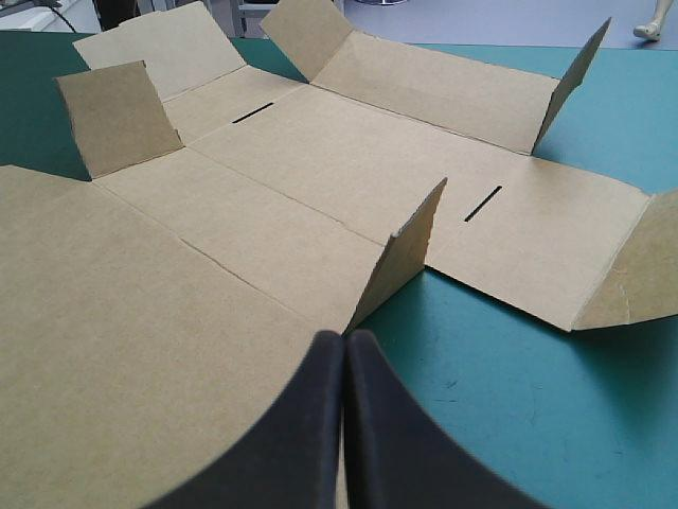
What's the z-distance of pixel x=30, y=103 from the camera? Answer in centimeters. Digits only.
60.7
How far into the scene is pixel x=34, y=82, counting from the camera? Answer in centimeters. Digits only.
65.1
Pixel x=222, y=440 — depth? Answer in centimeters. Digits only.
28.1
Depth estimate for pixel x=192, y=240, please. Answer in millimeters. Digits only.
409
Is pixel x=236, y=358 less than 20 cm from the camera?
No
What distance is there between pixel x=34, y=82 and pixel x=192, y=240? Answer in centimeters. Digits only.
40.3
